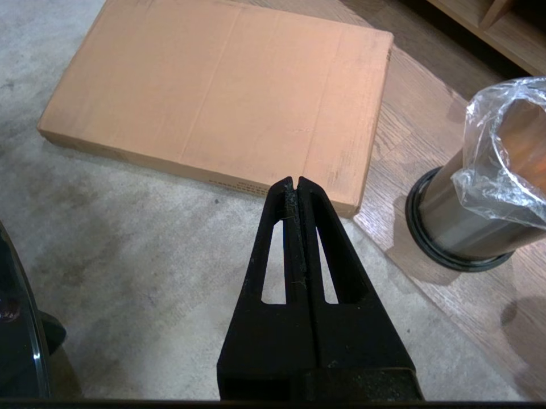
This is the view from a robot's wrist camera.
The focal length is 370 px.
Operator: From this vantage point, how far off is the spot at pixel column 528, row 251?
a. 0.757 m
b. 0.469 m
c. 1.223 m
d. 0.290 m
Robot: a.
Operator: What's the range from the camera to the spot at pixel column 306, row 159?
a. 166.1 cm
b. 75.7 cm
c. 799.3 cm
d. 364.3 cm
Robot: b.
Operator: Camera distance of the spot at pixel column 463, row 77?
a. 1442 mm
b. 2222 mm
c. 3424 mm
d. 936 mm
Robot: d.
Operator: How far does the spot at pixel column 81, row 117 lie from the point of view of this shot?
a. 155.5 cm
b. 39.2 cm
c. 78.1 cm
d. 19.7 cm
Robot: c.
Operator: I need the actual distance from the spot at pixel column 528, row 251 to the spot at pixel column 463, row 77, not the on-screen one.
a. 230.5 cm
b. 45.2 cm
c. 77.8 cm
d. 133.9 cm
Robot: b.
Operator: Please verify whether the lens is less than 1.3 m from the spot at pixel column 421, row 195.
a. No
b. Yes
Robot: b.
